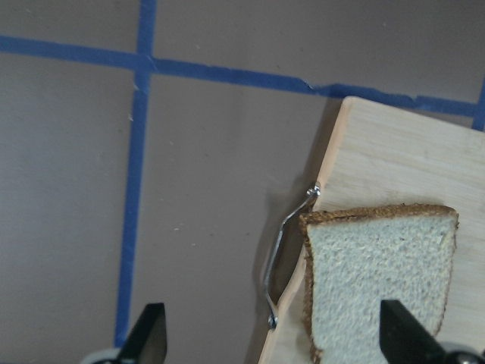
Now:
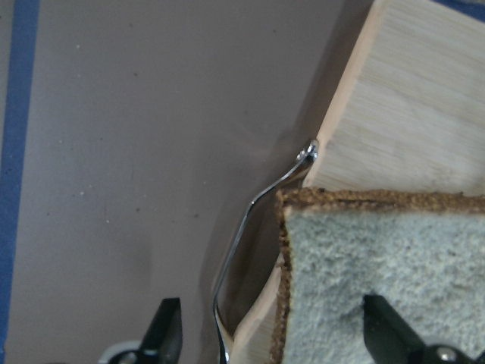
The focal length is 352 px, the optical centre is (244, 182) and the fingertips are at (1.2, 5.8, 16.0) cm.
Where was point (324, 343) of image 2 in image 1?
[336, 301]
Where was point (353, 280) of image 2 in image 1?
[349, 262]
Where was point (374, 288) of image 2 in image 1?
[362, 265]
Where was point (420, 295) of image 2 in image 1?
[388, 265]
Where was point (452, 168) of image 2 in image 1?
[396, 190]
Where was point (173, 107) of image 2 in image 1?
[230, 171]
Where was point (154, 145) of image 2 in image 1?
[220, 195]
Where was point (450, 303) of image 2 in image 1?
[405, 267]
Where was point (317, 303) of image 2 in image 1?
[329, 277]
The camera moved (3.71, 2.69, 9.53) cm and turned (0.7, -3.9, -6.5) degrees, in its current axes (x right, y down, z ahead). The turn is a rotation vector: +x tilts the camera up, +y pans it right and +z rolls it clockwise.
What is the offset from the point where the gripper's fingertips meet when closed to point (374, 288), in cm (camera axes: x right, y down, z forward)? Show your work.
In image 1: (362, 265)
Lens distortion: small
Without the rotation = (362, 265) rotated by (-0.7, 3.9, 6.5) degrees = (379, 286)
Parallax in x = 379 - 374 = 5 px, too small to triangulate
Depth by eye: about 14.6 cm
Right of the camera = (x - centre x) * depth / focal length = (374 - 244) * 14.6 / 352 = 5.4 cm
Down from the camera = (y - centre y) * depth / focal length = (288 - 182) * 14.6 / 352 = 4.4 cm
Offset = (right, down, depth) - fingertips = (5.4, 4.4, 14.6) - (1.2, 5.8, 16.0) = (4.2, -1.4, -1.4) cm
Would closing now pinch that exact spot? maybe
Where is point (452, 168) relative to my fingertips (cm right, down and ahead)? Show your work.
In image 1: (396, 190)
Lens distortion: small
Without the rotation = (396, 190) rotated by (-0.7, 3.9, 6.5) degrees = (423, 214)
Parallax in y = 214 - 168 = 46 px
Pixels from centre = 214 - 182 = 32 px
Depth = (focal length * move down - pixels from centre * move ahead) / parallax = (352 * 2.69 - 32 * 9.53) / 46 = (946.88 - 304.96) / 46 = 641.92 / 46 = 14.0 cm
Right of the camera = (x - centre x) * depth / focal length = (452 - 244) * 14.0 / 352 = 8.3 cm
Down from the camera = (y - centre y) * depth / focal length = (168 - 182) * 14.0 / 352 = -0.6 cm
Offset = (right, down, depth) - fingertips = (8.3, -0.6, 14.0) - (1.2, 5.8, 16.0) = (7.1, -6.4, -2.0) cm
Would closing now pinch that exact spot? no
